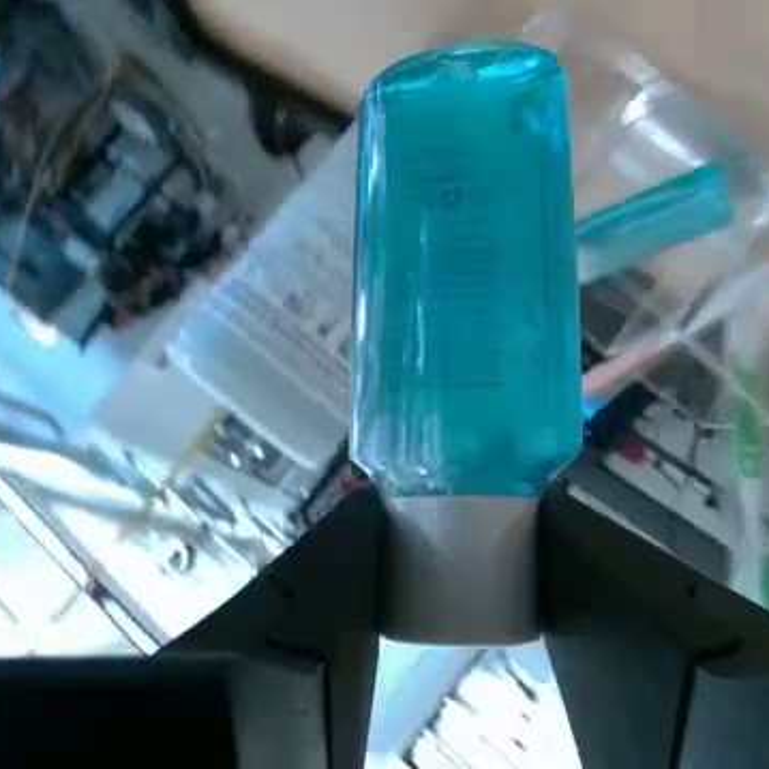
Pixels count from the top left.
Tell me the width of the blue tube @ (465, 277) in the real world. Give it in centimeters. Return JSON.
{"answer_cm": 3.2}

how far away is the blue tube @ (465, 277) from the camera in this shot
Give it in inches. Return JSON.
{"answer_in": 3.8}

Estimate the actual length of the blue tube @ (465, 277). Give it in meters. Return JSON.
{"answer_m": 0.066}

